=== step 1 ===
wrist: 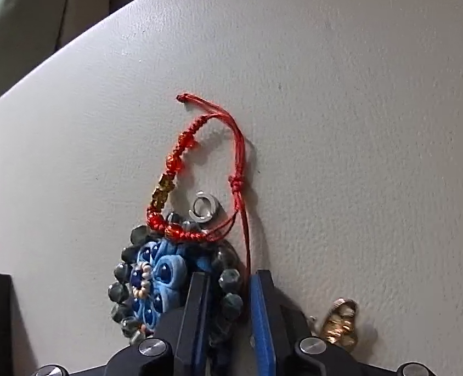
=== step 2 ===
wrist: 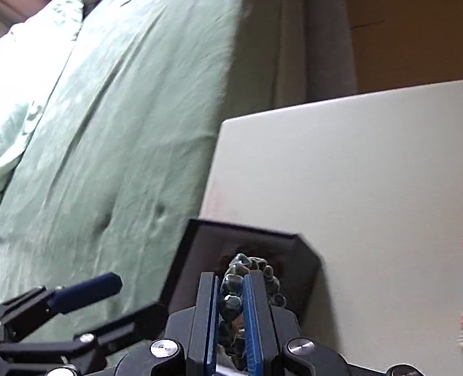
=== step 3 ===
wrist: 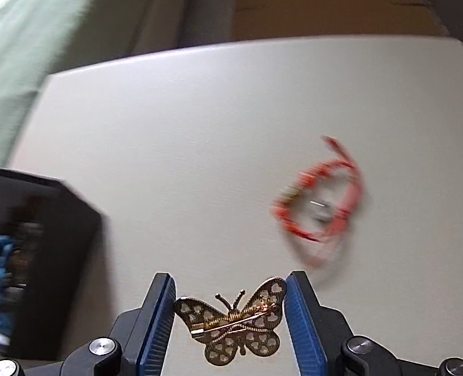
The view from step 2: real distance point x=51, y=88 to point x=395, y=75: 108 centimetres
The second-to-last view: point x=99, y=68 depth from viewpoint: 79 centimetres
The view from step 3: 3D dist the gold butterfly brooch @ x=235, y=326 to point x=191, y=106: 20 centimetres
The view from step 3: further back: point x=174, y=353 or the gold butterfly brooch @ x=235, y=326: point x=174, y=353
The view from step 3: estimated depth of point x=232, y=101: 26 centimetres
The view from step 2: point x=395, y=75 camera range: 83 centimetres
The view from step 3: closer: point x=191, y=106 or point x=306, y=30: point x=191, y=106
